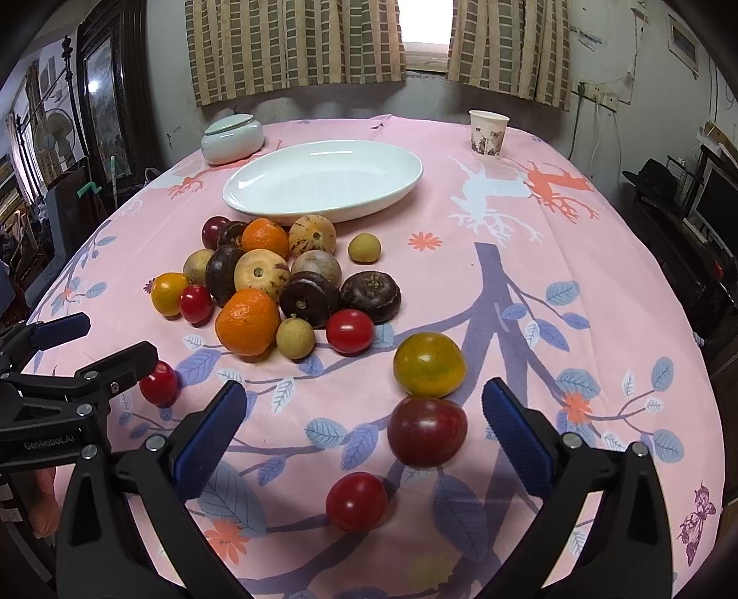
**So how far away from us is point x=510, y=467 in this picture?
A. 12.6cm B. 6.1cm**
A. 12.6cm

**Which has the larger distance to the camera, point x=312, y=317 or point x=363, y=196?
A. point x=312, y=317 B. point x=363, y=196**
B. point x=363, y=196

**What depth would a depth sensor at the camera report for point x=459, y=199?
A. 32.4cm B. 111.7cm C. 17.5cm D. 60.2cm**
A. 32.4cm

**What is the true 3D distance from point x=510, y=467 to point x=391, y=231?
A. 15.9cm B. 23.3cm**
B. 23.3cm

